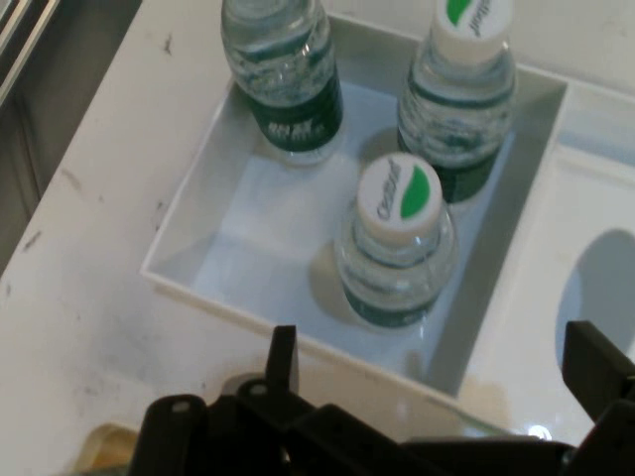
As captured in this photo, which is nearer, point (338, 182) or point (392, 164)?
point (392, 164)

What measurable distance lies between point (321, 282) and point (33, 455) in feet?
0.752

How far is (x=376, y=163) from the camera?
23.5cm

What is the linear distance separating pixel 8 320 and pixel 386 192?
339mm

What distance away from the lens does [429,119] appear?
0.299 meters

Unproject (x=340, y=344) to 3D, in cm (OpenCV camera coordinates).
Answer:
(1.5, 7.2, 40.3)

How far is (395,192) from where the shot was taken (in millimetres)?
230

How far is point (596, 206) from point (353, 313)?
164 mm

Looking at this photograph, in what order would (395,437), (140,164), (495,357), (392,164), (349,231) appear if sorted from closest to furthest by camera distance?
(392,164)
(349,231)
(495,357)
(395,437)
(140,164)

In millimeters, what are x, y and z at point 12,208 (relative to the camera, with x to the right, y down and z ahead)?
(-383, -36, 759)

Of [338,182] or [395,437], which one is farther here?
[338,182]

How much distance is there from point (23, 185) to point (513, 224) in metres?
0.619

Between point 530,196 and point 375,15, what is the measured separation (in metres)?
0.215

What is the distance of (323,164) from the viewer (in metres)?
0.440

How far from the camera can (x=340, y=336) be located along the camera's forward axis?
0.404 metres

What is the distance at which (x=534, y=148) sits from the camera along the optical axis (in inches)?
16.48

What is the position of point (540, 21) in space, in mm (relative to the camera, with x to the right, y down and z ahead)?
(164, -160, 448)

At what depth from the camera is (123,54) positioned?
0.493 metres

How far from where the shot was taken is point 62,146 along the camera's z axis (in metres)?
0.803

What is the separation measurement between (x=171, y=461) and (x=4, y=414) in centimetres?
38.4

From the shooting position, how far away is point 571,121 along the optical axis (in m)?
0.417

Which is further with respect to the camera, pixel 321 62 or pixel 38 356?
pixel 38 356

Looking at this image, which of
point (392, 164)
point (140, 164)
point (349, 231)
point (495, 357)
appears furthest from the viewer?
point (140, 164)
